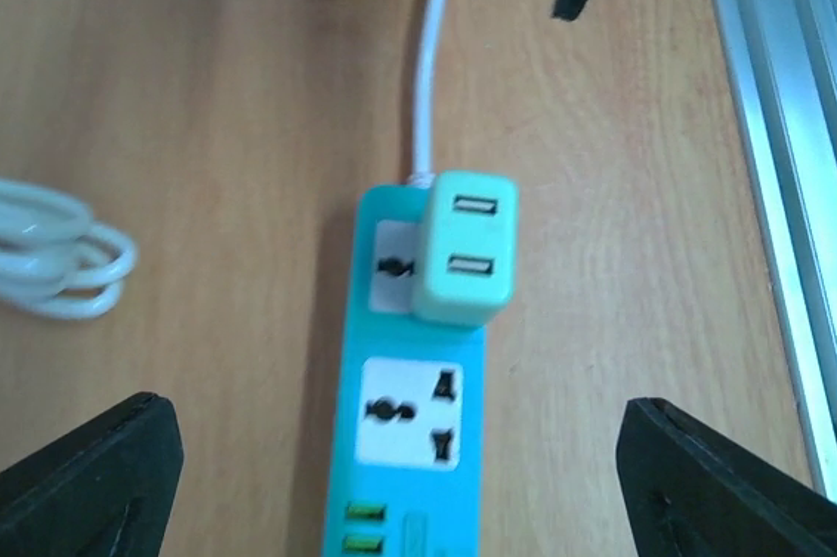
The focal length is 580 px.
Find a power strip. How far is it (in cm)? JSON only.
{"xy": [402, 517], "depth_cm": 18.2}
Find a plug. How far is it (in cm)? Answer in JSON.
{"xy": [465, 277], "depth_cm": 16.1}
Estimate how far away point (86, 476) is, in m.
0.069
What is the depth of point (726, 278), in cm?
24.4
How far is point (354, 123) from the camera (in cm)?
25.6
